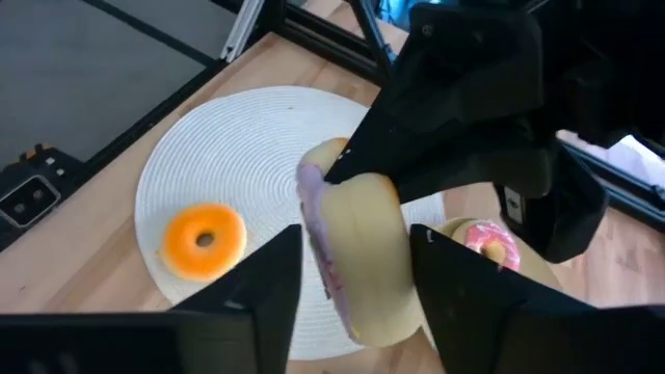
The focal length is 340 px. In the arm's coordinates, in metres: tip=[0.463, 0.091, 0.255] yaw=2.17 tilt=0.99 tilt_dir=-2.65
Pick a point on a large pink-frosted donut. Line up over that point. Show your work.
Large pink-frosted donut: pixel (354, 249)
Spot straight below the gripper: (363, 243)
Error right in the picture: about -0.003 m
Error up in the picture: about -0.005 m
Picture right, in the arm's axes = (cos(yaw), sin(yaw)) = (cos(2.17), sin(2.17)) = (-0.564, 0.826)
Picture up, in the arm's axes = (-sin(yaw), cos(yaw)) = (-0.826, -0.564)
Move = error right * picture right + error up * picture up = -0.003 * (-0.564, 0.826) + (-0.005) * (-0.826, -0.564) = (0.006, 0.000) m
New position = tip + move = (0.463, 0.091) + (0.006, 0.000) = (0.469, 0.091) m
Length of the move = sqrt(0.006^2 + 0.000^2) = 0.006 m
Lined up before moving (within 0.02 m)? 0.006 < 0.02, so yes
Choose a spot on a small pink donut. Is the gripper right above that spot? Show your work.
Small pink donut: pixel (486, 241)
Spot straight below the gripper: (363, 243)
Error right in the picture: about 0.213 m
Error up in the picture: about 0.129 m
Picture right, in the arm's axes = (cos(yaw), sin(yaw)) = (cos(2.17), sin(2.17)) = (-0.564, 0.826)
Picture up, in the arm's axes = (-sin(yaw), cos(yaw)) = (-0.826, -0.564)
Move = error right * picture right + error up * picture up = 0.213 * (-0.564, 0.826) + 0.129 * (-0.826, -0.564) = (-0.227, 0.103) m
New position = tip + move = (0.463, 0.091) + (-0.227, 0.103) = (0.236, 0.194) m
Length of the move = sqrt((-0.227)^2 + 0.103^2) = 0.249 m
Lined up (within 0.02 m)? 0.249 >= 0.02, so no
